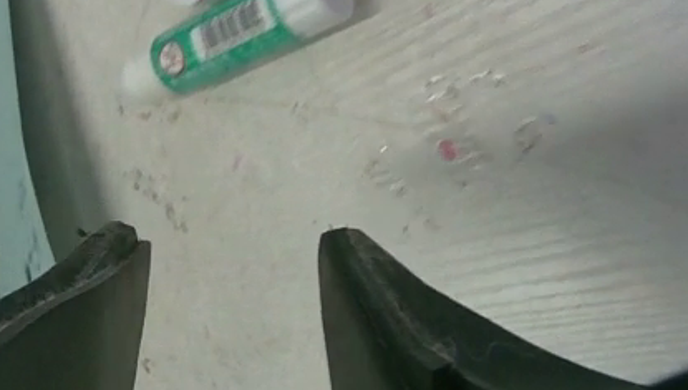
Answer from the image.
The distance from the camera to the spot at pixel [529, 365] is 0.079 meters.
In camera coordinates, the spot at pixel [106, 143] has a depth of 0.252 meters.
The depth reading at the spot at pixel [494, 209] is 0.191 meters.
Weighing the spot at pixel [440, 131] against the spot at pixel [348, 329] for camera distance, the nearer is the spot at pixel [348, 329].
